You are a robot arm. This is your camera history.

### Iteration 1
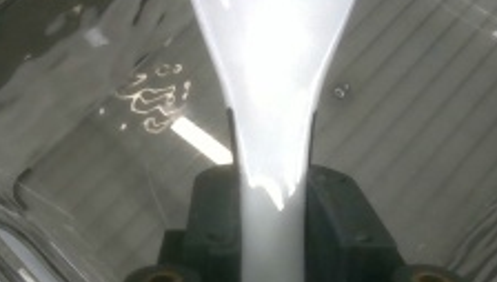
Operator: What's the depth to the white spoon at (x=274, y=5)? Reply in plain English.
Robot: The camera is 3.4 inches from the white spoon at (x=274, y=5).
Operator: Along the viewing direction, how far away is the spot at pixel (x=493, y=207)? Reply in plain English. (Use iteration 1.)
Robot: Looks like 7.5 inches.
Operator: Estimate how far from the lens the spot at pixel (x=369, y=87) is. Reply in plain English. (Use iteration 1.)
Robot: Estimated at 8.4 inches.

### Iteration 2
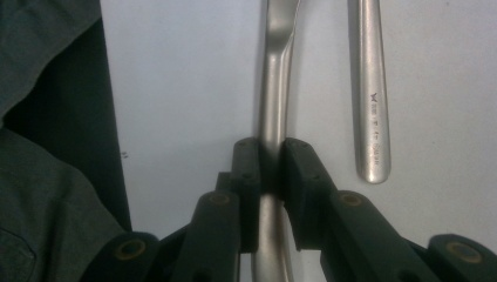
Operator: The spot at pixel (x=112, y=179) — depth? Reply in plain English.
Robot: Roughly 6.5 inches.
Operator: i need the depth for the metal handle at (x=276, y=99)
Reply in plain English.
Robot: Maybe 4.0 inches.
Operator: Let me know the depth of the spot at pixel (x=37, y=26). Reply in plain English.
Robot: That's 6.0 inches.
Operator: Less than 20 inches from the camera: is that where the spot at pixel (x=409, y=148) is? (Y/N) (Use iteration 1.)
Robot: Y
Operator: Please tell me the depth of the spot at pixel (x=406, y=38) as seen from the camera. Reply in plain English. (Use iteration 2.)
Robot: About 4.1 inches from the camera.
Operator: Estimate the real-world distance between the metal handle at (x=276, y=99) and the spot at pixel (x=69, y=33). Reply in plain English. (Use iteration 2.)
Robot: Estimated: 5.4 inches.
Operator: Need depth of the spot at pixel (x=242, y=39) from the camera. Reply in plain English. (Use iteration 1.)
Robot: Roughly 3.4 inches from the viewpoint.
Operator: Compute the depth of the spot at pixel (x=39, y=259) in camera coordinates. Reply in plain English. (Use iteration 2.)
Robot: About 6.8 inches.
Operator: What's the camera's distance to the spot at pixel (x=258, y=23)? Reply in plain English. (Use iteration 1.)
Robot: It's roughly 3.4 inches from the lens.
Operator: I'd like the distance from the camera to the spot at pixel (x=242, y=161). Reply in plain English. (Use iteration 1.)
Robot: 3.5 inches from the camera.
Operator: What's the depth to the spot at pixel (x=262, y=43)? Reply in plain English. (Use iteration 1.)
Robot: Roughly 3.4 inches.
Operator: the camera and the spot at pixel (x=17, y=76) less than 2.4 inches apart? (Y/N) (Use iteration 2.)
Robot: N
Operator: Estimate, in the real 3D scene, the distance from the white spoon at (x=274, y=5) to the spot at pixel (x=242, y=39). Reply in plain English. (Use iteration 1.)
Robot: 0.3 inches or so.
